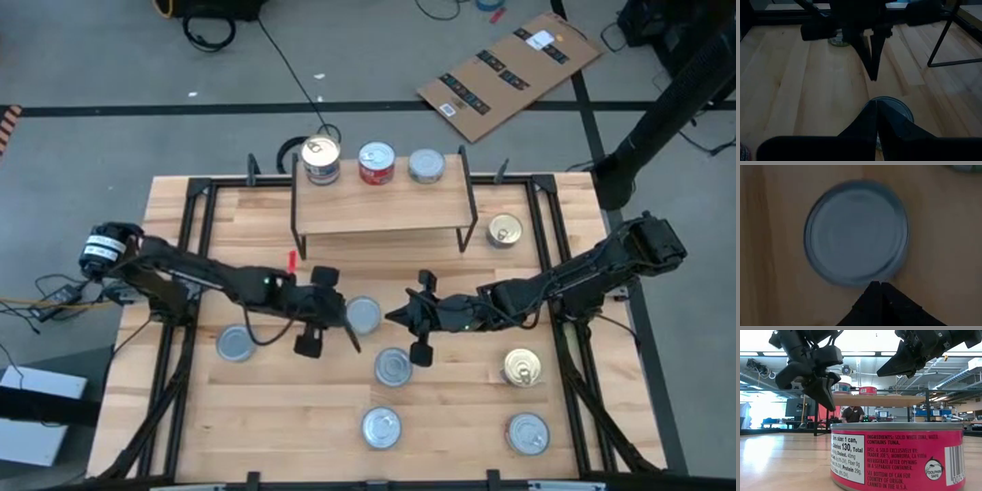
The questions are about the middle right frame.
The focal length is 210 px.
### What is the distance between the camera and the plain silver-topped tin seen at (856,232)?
158 mm

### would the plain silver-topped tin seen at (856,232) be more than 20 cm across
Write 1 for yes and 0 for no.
0

